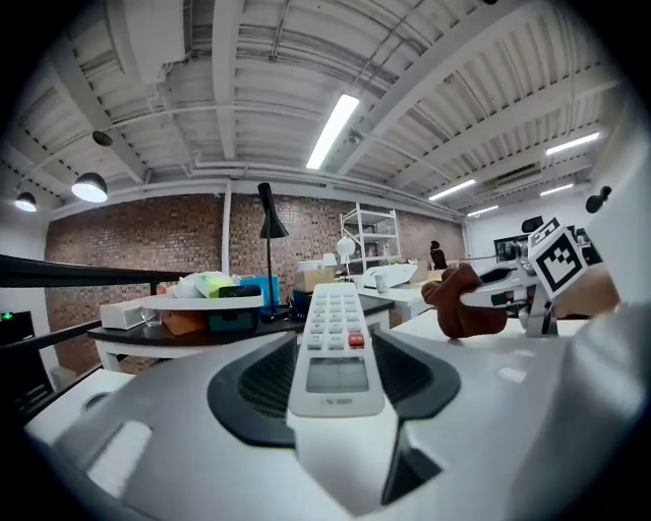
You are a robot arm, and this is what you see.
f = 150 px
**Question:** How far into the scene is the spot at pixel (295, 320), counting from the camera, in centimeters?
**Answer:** 48.9

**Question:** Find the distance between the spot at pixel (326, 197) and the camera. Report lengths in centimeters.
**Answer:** 308.4

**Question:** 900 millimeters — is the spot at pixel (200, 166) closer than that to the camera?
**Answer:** no

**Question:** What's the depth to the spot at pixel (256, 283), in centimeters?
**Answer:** 68.5

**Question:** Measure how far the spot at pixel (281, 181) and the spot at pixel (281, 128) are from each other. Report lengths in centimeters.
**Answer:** 102.2

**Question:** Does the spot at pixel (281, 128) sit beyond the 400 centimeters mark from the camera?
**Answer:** no

